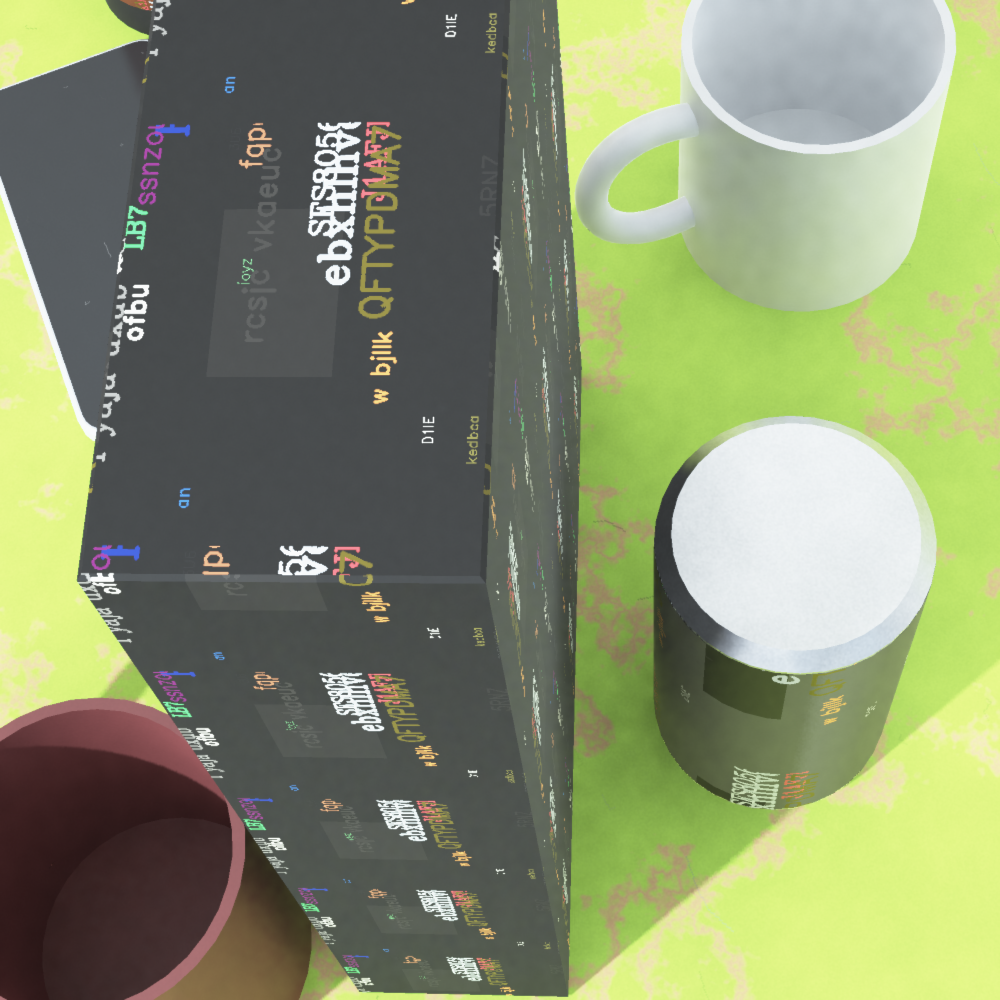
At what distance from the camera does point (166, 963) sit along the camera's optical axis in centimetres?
55.7

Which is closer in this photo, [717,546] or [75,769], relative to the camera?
[717,546]

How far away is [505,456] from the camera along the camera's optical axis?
31.2cm

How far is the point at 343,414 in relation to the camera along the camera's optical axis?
0.289 metres

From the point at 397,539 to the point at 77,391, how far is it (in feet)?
1.218

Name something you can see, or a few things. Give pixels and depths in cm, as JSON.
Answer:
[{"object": "mug", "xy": [781, 192], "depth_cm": 57.5}]

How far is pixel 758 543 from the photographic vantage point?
0.469 m

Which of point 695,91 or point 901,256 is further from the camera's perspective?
point 901,256

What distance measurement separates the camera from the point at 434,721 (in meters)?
0.333

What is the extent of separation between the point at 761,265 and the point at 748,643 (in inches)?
7.36

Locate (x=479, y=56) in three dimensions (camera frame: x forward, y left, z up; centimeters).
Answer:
(31.3, 0.3, 6.9)

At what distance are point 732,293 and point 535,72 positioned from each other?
0.859ft

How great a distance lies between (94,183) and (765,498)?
0.291 meters

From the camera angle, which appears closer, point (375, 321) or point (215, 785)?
point (375, 321)

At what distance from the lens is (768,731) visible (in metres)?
0.500

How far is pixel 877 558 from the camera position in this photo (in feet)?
1.528

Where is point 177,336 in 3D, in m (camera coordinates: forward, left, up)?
(0.296, 0.047, 0.024)

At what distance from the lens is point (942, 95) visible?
562 millimetres
